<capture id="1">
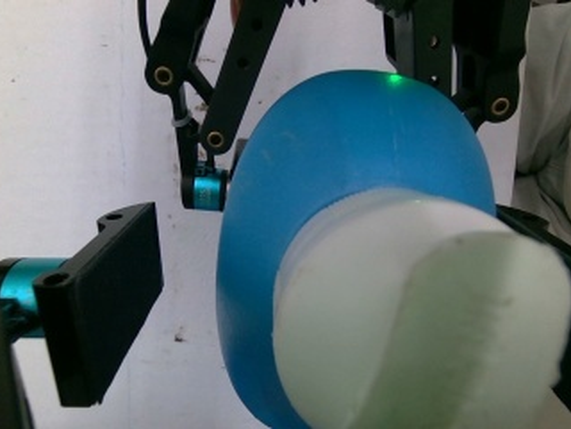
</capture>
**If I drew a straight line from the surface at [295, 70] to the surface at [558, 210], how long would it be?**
Roughly 0.354 metres in a straight line.

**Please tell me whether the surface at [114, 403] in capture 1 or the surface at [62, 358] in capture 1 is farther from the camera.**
I think the surface at [114, 403] in capture 1.

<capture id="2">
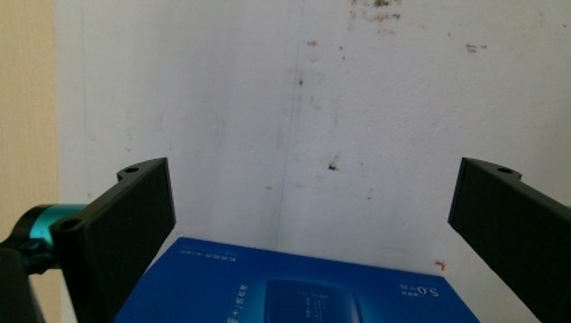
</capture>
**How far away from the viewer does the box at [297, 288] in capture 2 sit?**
I'd say 0.215 metres.

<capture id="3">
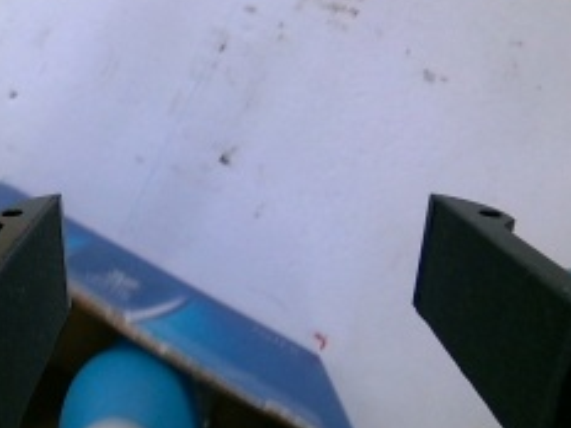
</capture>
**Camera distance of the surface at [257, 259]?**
Close to 0.360 metres.

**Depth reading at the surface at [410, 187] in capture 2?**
I'd say 0.253 metres.

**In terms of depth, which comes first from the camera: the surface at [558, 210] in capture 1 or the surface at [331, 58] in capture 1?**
The closer one is the surface at [331, 58] in capture 1.

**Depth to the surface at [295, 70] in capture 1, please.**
Estimated at 0.287 metres.

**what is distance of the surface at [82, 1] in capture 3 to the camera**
The surface at [82, 1] in capture 3 sits about 0.353 metres away.

